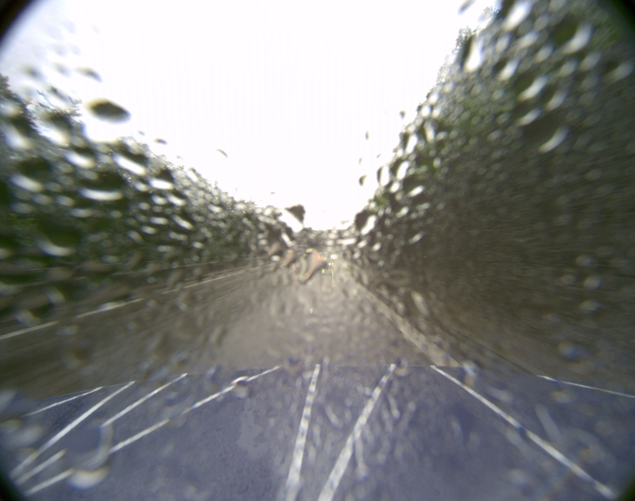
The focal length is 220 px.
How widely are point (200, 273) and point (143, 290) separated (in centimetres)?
478

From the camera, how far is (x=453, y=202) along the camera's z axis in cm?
638

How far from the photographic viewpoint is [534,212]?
12.3ft

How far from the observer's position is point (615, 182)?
2739mm

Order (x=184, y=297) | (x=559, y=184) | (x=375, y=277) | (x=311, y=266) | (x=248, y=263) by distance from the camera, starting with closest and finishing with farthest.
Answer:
1. (x=559, y=184)
2. (x=184, y=297)
3. (x=375, y=277)
4. (x=311, y=266)
5. (x=248, y=263)

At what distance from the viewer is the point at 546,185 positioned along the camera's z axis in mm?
3620

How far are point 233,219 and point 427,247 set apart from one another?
166 ft

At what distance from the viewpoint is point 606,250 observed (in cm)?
265

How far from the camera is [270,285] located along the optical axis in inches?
438

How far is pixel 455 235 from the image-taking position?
5.83m

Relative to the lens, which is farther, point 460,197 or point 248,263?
point 248,263

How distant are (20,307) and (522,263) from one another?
37.9 ft

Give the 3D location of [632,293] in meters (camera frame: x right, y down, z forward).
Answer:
(3.32, 0.43, 2.36)

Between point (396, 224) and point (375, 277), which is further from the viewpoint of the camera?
point (375, 277)

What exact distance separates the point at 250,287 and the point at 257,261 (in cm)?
1631

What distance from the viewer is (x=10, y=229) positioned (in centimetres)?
1101

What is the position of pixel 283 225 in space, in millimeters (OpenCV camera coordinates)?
(-12000, -9373, 75094)

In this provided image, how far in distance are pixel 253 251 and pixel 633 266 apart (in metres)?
45.1

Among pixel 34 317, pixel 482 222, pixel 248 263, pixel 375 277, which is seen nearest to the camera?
pixel 482 222

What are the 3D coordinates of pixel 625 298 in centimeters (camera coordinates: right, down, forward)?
(327, 48, 238)

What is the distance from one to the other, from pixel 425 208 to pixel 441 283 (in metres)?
3.28

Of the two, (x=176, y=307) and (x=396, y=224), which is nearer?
(x=176, y=307)

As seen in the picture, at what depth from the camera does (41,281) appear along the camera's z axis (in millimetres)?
9990
